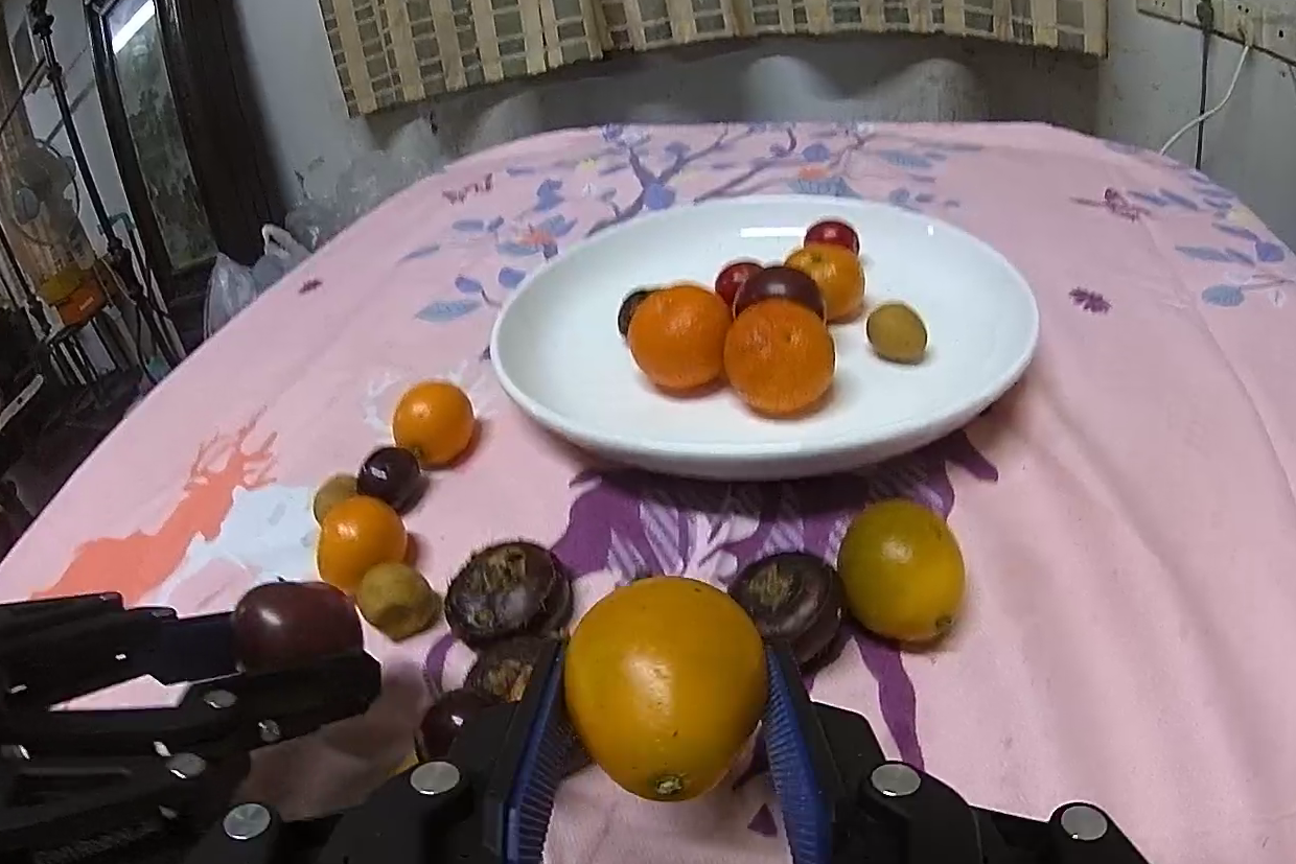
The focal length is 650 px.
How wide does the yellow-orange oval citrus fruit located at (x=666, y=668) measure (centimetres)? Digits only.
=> 3.8
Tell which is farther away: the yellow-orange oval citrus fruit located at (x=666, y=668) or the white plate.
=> white plate
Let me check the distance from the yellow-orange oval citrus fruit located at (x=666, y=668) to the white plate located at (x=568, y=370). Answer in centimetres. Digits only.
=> 22.6
